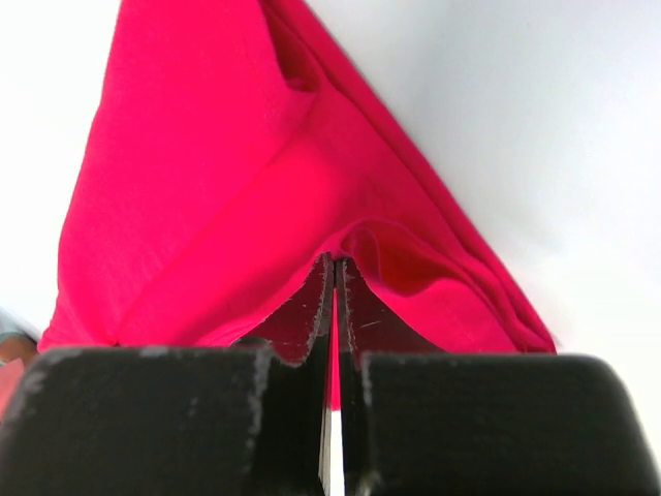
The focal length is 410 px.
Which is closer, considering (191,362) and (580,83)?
(191,362)

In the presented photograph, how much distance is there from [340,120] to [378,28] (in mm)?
40

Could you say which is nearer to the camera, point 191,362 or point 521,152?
point 191,362

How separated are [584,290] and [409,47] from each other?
0.386 feet

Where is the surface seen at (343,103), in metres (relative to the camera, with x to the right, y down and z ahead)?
(0.005, -0.058, 0.173)

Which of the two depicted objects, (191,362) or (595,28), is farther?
(595,28)

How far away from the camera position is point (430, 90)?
0.490 ft

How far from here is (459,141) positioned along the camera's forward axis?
15.4 centimetres

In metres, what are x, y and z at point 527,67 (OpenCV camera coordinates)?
(0.065, -0.056, 0.133)

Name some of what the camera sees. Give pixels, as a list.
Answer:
- red cloth (208, 186)

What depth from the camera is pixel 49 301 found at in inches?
18.06

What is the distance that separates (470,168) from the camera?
0.158 metres

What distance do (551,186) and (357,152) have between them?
0.077 metres

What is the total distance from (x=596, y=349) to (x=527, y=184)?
3.16 inches

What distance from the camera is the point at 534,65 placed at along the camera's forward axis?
132 mm

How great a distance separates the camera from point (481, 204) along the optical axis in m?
0.163

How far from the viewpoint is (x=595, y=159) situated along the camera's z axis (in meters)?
0.139

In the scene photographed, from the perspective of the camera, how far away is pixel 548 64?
0.426ft
